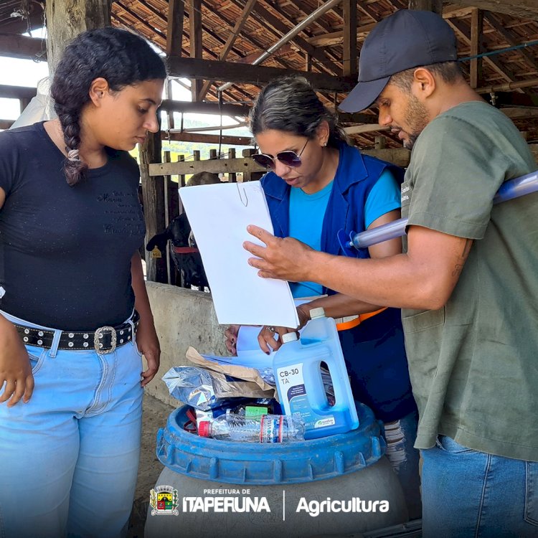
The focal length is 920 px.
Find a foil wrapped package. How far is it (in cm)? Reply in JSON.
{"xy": [208, 387], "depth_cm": 192.3}
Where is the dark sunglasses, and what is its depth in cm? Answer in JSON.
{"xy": [282, 157], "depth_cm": 206.0}
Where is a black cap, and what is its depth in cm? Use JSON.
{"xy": [399, 52], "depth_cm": 164.9}
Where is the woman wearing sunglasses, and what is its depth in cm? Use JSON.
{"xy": [316, 217], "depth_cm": 209.0}
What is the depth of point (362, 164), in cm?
205.5
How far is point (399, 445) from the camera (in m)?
2.075
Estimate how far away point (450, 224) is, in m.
1.511
